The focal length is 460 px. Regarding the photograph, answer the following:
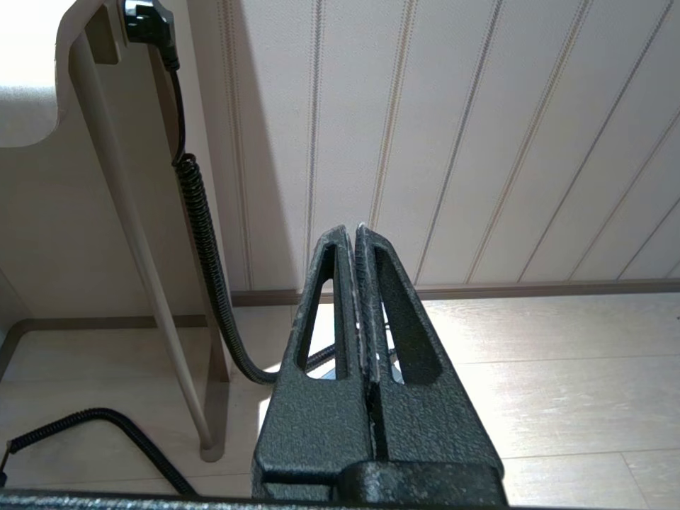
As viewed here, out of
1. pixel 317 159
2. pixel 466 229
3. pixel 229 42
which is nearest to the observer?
pixel 229 42

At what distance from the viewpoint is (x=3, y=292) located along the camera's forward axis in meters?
0.907

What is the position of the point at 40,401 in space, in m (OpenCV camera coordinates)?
(-0.596, 0.291, 0.870)

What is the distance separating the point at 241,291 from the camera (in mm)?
1036

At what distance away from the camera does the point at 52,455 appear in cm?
81.3

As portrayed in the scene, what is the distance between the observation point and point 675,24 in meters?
0.638

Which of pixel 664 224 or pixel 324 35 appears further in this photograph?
pixel 664 224

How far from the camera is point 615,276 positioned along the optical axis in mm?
1102

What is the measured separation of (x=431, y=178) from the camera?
0.820 metres

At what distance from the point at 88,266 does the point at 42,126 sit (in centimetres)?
67.2

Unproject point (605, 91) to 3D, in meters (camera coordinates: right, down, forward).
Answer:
(0.399, -0.248, 0.709)

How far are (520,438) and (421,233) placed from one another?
439 millimetres

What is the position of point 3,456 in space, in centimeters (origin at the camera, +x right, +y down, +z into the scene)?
(-61.4, 36.9, 79.3)

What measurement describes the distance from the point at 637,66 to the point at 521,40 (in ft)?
0.619

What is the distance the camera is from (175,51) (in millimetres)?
419

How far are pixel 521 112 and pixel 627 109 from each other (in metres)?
0.169

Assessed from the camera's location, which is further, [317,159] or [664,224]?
[664,224]

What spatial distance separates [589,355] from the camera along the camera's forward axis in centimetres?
102.1

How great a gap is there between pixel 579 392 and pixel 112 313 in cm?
102.3

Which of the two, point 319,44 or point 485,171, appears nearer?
point 319,44

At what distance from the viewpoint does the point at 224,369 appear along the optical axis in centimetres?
91.7

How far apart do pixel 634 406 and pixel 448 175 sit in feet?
2.025

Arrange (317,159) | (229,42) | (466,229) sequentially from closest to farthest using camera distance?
(229,42)
(317,159)
(466,229)
